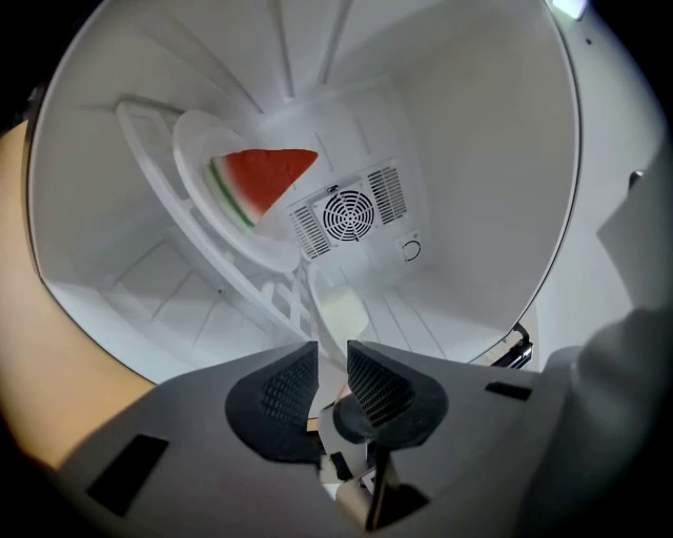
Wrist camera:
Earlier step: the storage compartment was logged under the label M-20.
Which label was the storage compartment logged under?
M-20
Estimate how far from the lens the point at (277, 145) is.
174 mm
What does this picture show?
A gripper's two dark ridged fingers point into a white, mostly empty fridge-like compartment with a rack, a red and green watermelon wedge on a white plate, and a round fan grille at the back.
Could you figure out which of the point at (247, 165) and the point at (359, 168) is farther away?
the point at (359, 168)
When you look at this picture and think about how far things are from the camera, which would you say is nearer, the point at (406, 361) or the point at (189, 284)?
the point at (406, 361)
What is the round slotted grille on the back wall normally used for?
Letting air flow through
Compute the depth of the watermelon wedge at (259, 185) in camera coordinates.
94 mm
